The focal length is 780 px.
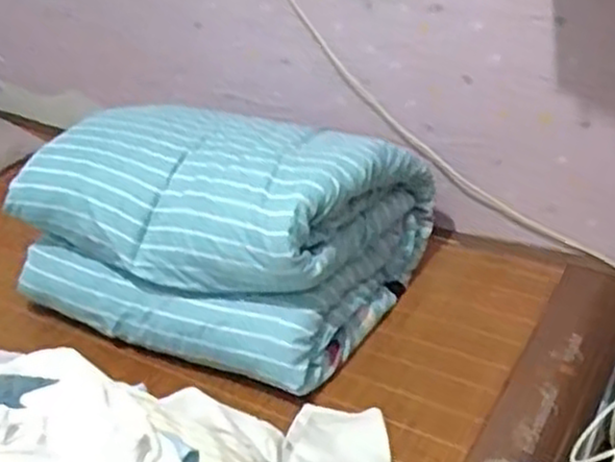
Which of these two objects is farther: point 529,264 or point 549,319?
point 529,264

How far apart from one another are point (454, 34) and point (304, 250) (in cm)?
51.9

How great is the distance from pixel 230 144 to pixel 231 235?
0.586 feet

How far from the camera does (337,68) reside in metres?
1.661

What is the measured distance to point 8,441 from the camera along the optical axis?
0.863 meters

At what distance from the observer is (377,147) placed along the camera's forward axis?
1.407 metres

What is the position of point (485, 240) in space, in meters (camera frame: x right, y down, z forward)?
(0.376, 0.020, 1.639)

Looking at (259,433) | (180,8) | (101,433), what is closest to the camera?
(101,433)

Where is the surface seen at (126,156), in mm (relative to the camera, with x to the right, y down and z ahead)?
(-317, -130, 1395)

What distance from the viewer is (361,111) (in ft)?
5.447

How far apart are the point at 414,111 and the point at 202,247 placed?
21.01 inches

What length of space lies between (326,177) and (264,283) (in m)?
0.193

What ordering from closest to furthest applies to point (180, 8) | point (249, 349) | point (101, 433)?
point (101, 433), point (249, 349), point (180, 8)

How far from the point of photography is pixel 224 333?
1352mm

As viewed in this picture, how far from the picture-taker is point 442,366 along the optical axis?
137.8 centimetres

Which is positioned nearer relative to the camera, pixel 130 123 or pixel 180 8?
pixel 130 123

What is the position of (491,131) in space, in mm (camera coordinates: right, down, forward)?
(360, -194, 1521)

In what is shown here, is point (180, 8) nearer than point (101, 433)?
No

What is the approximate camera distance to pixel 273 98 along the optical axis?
178.0 centimetres

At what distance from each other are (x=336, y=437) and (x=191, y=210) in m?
0.437

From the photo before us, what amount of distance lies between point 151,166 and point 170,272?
19.3 cm

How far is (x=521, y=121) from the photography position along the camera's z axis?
148.4 centimetres

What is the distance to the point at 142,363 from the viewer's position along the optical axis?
1.352 metres
